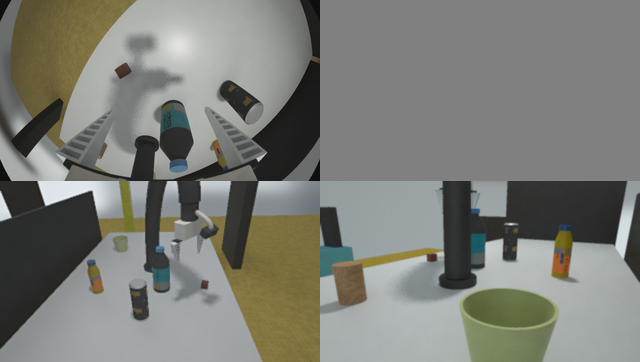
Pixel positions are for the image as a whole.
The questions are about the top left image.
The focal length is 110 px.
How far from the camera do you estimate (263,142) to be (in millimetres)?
338

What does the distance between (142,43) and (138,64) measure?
52 mm

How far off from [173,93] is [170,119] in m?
0.083

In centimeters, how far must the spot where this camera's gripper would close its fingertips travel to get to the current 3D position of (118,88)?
20.5

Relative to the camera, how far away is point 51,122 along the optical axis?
1.237 meters

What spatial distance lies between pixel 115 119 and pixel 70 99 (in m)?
0.197

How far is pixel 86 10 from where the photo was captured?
2.710 ft

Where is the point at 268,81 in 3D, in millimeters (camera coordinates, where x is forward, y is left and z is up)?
(251, -397, 35)

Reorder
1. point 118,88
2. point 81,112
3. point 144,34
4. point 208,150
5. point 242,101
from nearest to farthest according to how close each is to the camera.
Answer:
point 242,101
point 144,34
point 118,88
point 81,112
point 208,150

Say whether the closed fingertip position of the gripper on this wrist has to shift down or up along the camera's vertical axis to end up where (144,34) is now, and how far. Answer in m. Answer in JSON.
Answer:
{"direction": "up", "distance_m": 0.151}

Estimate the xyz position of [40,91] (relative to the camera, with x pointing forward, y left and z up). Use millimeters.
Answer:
(1316, 2602, -12)

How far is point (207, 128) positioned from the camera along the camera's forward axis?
13.12 inches

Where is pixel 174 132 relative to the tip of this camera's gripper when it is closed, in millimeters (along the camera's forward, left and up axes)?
(67, -24, -54)

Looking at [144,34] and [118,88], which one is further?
[118,88]

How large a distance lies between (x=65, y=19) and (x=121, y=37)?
156.4 cm

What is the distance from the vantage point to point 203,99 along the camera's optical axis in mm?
289

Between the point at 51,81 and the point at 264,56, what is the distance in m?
2.448

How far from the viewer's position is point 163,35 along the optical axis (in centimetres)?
22.6

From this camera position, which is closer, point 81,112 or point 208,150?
point 81,112

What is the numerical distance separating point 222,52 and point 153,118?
0.886 ft

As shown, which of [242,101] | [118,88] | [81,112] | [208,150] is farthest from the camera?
[208,150]

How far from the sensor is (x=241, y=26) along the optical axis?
19.6 cm

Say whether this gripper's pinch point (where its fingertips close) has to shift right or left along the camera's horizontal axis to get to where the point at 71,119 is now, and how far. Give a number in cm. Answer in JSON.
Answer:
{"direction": "left", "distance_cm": 38.9}

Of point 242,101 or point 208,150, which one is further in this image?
point 208,150

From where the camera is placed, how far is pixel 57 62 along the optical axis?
1.084 m

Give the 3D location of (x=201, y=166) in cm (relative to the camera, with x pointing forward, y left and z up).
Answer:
(45.3, -22.6, -40.7)

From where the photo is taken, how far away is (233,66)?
0.245 m
